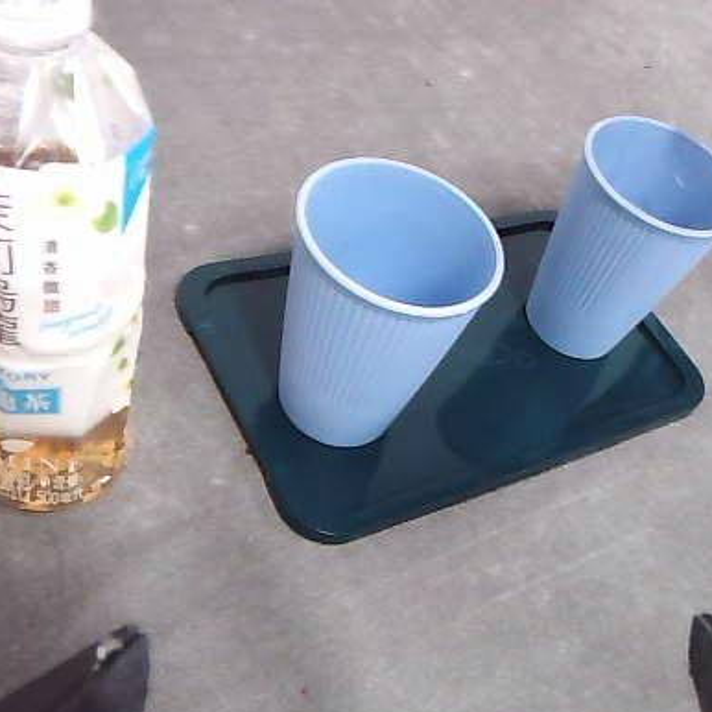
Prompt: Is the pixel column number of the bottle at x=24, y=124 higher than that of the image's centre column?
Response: no

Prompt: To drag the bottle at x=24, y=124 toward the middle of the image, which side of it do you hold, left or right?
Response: right

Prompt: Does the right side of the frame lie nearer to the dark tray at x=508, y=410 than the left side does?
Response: yes

